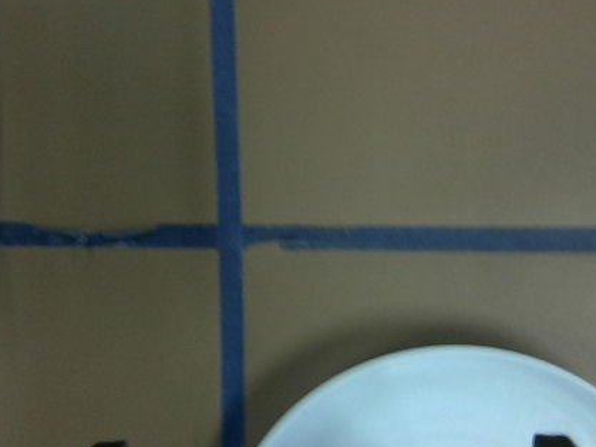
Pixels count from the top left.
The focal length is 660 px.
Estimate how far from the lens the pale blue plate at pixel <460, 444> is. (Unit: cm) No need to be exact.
27
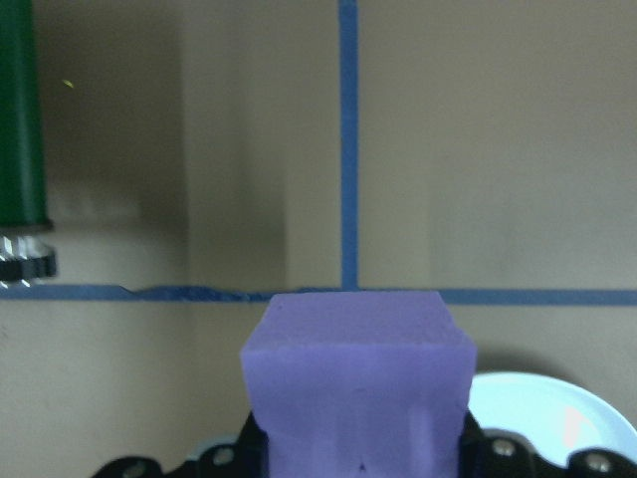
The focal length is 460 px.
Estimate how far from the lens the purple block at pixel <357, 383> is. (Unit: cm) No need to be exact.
12
